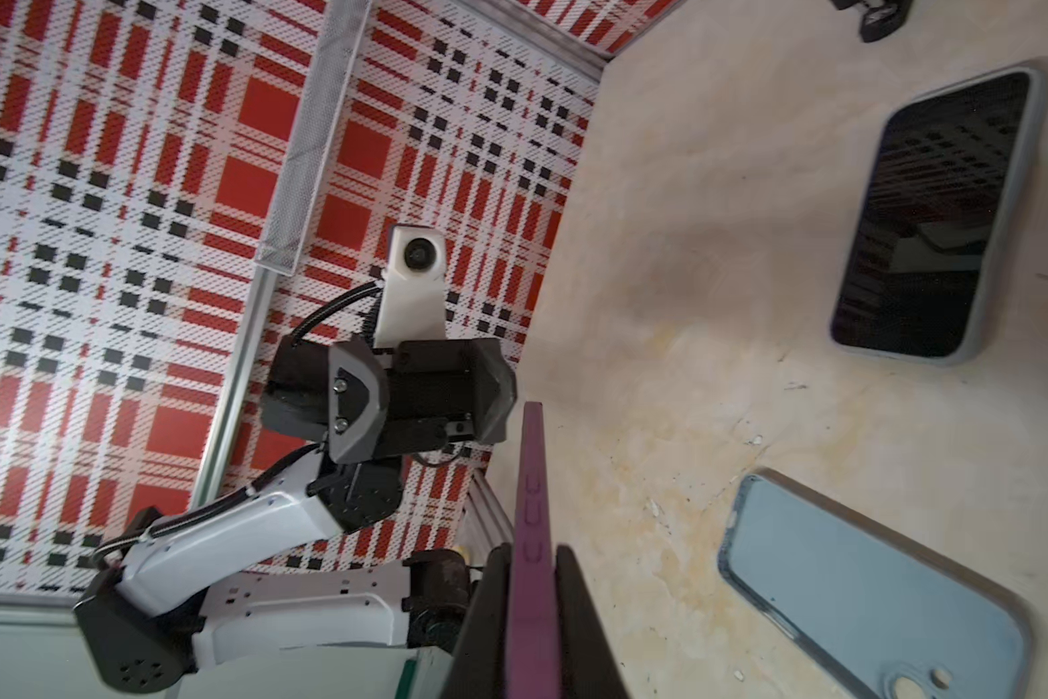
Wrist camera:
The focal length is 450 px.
Where should a robot be, left or right of the grey case located at (887, 612), to push it away from the side edge of the picture it's nearest?
[1] right [2] left
[1] right

Which side of the frame should the arm head for if it wants to avoid the phone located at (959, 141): left or right?
[1] left [2] right
[1] left

